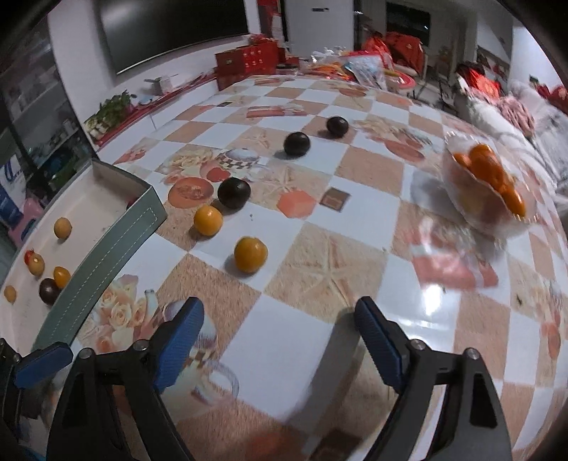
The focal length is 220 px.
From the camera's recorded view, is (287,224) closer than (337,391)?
No

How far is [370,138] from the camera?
0.228 m

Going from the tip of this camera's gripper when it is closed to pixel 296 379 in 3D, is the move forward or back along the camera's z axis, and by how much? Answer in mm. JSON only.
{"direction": "back", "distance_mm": 30}

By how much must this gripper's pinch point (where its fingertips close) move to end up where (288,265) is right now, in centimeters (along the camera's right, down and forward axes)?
(0.5, -2.2, 1.1)

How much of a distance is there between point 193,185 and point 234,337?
0.490 ft

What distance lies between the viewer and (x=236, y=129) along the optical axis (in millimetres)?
260

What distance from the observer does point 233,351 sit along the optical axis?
11.1 cm

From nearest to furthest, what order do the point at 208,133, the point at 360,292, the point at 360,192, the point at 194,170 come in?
1. the point at 360,292
2. the point at 360,192
3. the point at 194,170
4. the point at 208,133

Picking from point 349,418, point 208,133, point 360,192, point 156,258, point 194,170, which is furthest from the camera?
point 208,133

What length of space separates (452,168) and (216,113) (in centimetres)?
34.4

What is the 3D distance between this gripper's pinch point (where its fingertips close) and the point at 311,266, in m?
0.030

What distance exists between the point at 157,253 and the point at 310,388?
144 mm

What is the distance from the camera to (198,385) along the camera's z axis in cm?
9.9

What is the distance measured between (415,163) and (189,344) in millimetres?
261

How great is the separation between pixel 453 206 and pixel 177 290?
25.0cm

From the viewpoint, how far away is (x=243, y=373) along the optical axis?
0.338 feet

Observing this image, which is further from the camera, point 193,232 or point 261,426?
point 193,232

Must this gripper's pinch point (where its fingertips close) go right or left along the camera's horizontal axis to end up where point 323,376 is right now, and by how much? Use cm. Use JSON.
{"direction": "right", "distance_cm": 2.3}

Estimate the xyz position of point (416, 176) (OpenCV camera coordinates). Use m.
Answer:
(0.142, -0.068, 0.184)

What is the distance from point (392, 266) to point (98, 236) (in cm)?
26.4

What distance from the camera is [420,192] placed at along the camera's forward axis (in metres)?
0.170

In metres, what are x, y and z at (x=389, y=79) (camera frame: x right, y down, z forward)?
(0.438, -0.646, 0.601)

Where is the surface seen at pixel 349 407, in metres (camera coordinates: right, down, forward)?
(0.038, 0.087, 0.087)

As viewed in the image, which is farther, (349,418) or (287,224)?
(287,224)

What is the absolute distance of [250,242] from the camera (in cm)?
13.0

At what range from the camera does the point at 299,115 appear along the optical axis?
0.272 metres

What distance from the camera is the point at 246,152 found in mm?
221
